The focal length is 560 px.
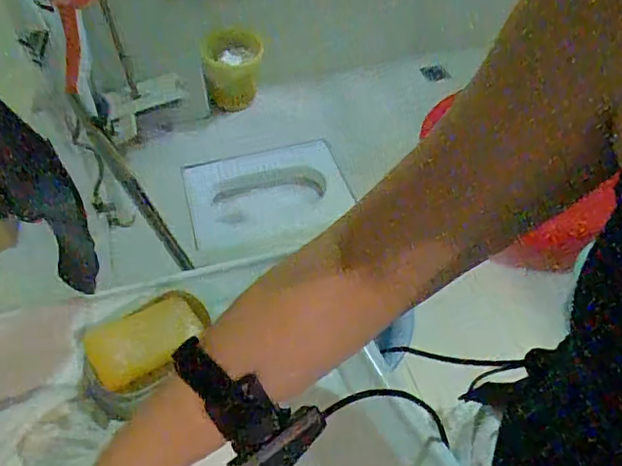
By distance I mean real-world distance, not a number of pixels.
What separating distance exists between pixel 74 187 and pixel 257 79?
22.2 centimetres

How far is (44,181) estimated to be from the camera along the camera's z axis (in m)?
0.484

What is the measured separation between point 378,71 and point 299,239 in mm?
213

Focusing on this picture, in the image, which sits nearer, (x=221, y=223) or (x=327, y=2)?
(x=327, y=2)

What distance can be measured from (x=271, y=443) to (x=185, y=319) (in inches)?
8.10

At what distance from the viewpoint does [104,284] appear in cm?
56.1

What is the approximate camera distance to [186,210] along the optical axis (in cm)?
52.7

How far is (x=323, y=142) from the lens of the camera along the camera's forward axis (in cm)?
49.5

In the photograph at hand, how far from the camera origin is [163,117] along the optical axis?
415mm

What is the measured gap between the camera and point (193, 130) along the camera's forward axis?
0.436 metres

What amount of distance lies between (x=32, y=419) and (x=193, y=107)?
0.300m

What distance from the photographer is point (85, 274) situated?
1.760 feet

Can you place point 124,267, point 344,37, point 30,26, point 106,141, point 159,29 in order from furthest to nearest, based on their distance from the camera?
1. point 124,267
2. point 106,141
3. point 344,37
4. point 30,26
5. point 159,29

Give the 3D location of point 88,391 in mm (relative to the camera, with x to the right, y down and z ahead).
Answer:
(-198, 141, 493)

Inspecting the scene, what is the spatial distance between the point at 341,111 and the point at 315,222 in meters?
0.148

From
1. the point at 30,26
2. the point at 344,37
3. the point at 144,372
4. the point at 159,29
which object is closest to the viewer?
the point at 159,29

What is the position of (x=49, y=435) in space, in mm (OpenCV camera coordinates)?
(-221, 171, 466)

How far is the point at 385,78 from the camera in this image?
45.2cm

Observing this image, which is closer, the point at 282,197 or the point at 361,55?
the point at 361,55

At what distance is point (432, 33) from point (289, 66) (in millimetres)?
125

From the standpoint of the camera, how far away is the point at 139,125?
1.410 feet

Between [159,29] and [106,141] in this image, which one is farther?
[106,141]

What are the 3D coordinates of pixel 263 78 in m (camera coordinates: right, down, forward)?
(-0.032, -0.105, 0.383)
